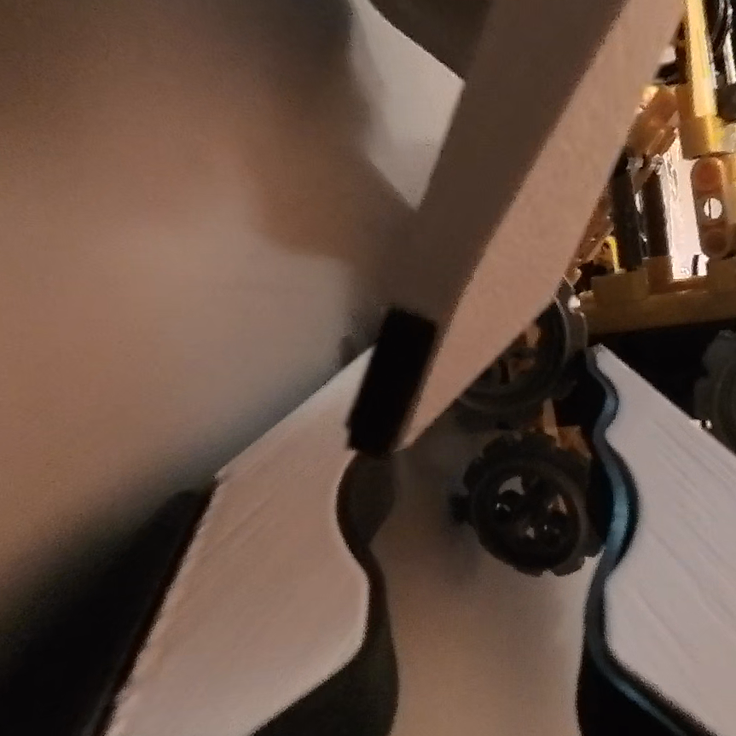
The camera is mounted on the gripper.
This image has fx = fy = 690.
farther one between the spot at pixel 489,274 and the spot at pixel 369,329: The spot at pixel 369,329.
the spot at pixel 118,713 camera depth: 2.7 inches.
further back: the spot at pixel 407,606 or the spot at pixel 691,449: The spot at pixel 407,606.
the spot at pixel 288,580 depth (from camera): 3.2 inches.
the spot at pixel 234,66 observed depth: 5.3 inches.
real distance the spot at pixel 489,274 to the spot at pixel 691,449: 1.9 inches.
